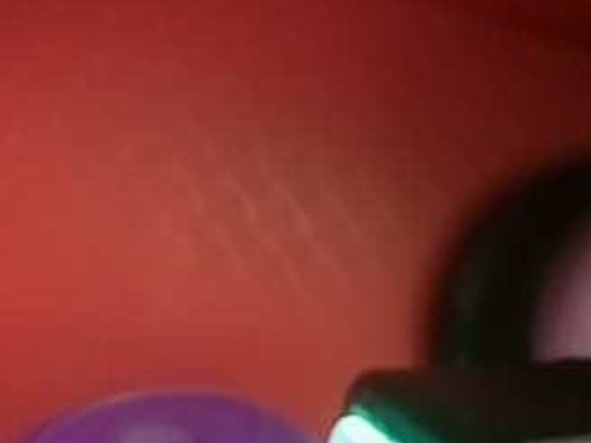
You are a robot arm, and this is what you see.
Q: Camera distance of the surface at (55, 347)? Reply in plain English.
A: Measured from the camera, the surface at (55, 347) is 4.9 inches away.
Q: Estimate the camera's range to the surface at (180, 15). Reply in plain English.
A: Looking through the camera, the surface at (180, 15) is about 5.4 inches away.
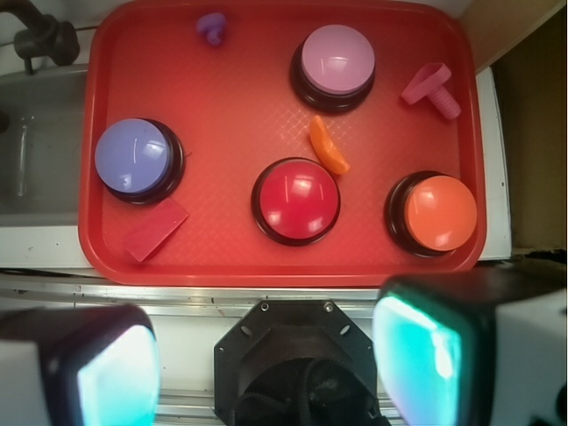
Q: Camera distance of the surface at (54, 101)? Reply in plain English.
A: Measured from the camera, the surface at (54, 101) is 13.3 inches away.
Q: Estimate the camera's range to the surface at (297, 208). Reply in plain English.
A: Looking through the camera, the surface at (297, 208) is about 11.3 inches away.
